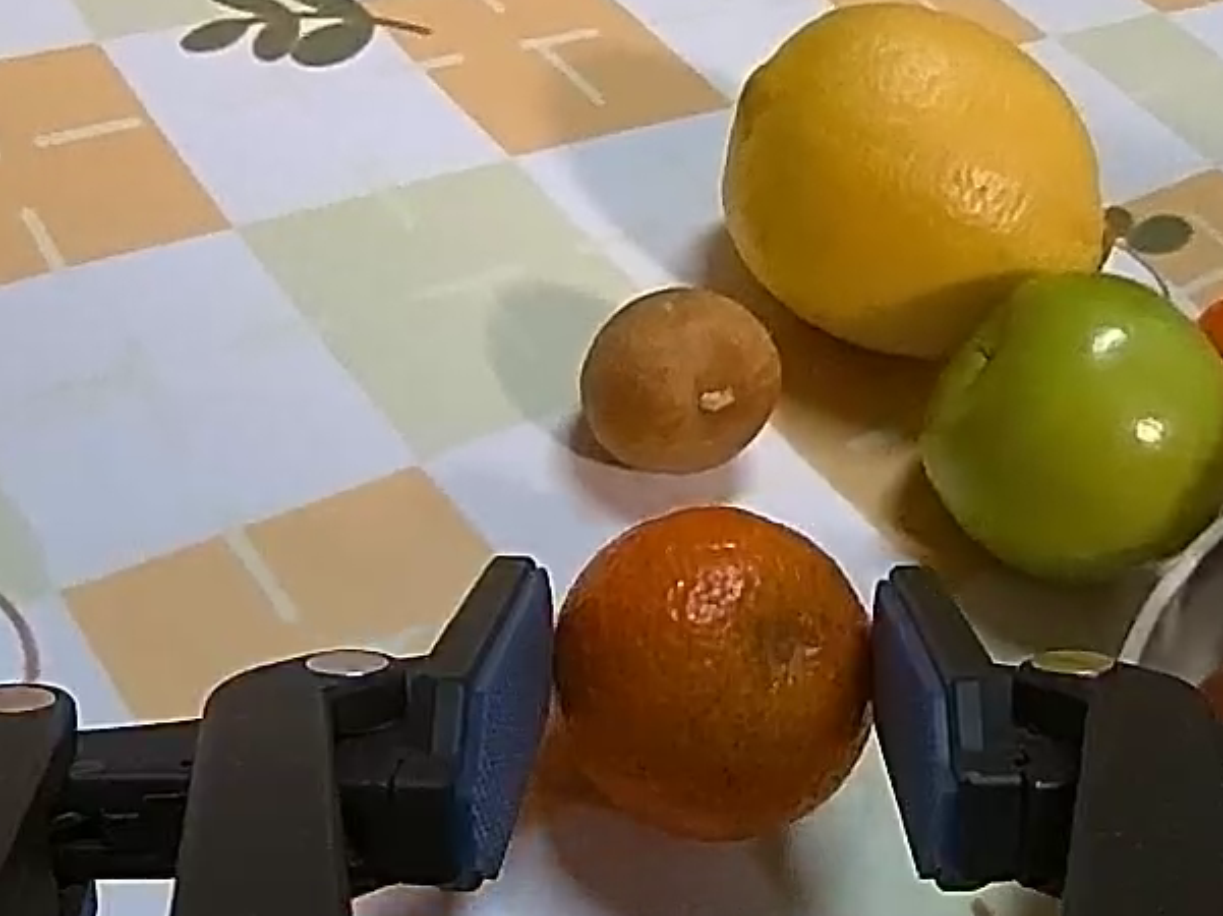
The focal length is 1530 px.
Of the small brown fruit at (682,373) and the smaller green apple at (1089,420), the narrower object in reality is the small brown fruit.
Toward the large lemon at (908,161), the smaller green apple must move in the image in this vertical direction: up.
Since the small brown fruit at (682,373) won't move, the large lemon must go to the left in the image to meet it.
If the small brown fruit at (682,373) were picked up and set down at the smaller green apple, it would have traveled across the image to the right.
